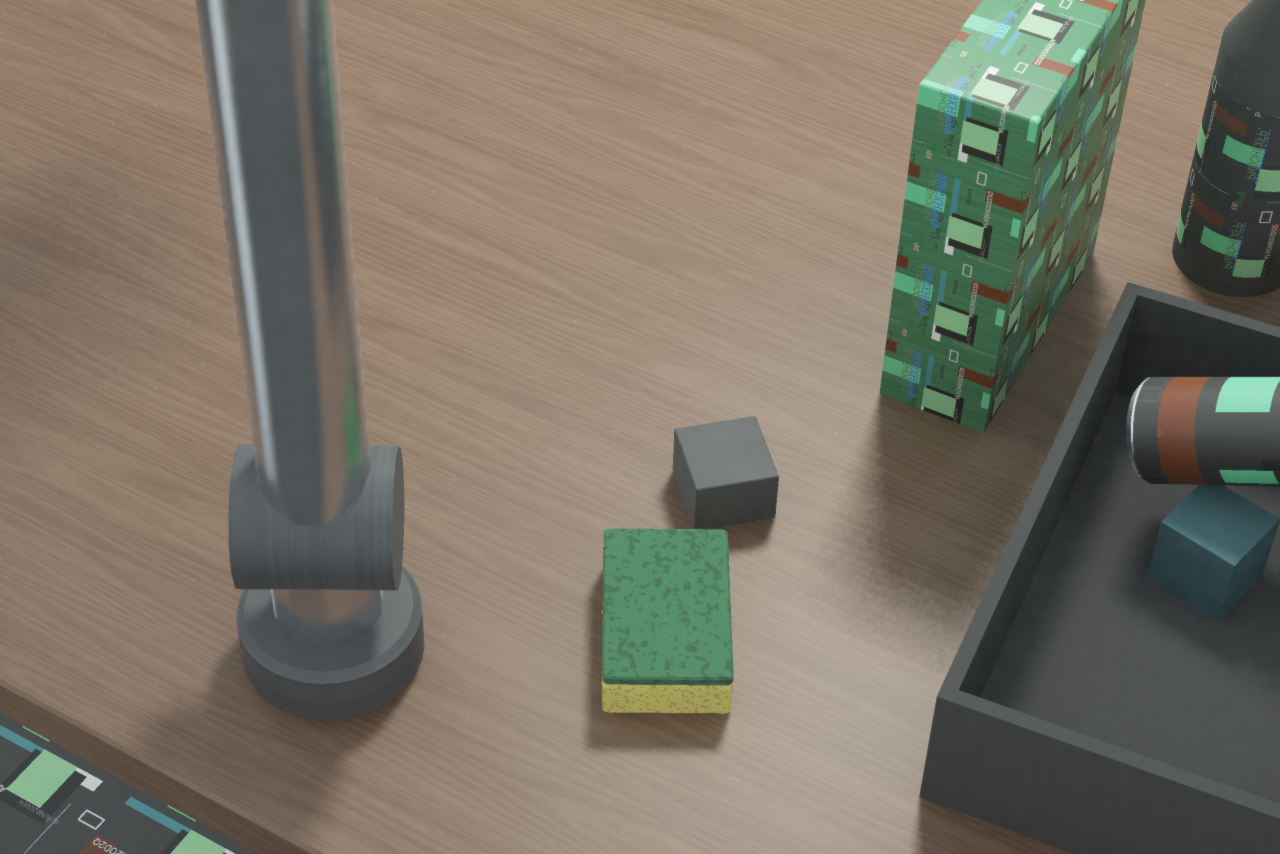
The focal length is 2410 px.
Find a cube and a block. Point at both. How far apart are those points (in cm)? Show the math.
Cube: at (1212, 549), depth ≈ 116.2 cm
Block: at (725, 473), depth ≈ 120.9 cm
Difference in the image plane ≈ 23.6 cm
Depth difference = 120.9 − 116.2 = 4.7 cm
Straight-line distance = √(difference in the image plane² + depth difference²) = √(23.6² + 4.7²) = 24.1 cm
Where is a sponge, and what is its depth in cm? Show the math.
Location: (666, 621)
Edge pixels: (603, 620), (730, 620)
Size in the image = 730 − 603 = 127 px
Physical size ≈ 6.0 cm
Depth = focal length × physical size / size in the image = 2410 × 6.0 / 127 = 113.9 cm
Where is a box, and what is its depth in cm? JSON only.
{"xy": [1003, 195], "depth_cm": 116.5}
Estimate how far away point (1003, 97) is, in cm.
114.0
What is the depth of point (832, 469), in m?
1.26
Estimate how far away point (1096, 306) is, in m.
1.35
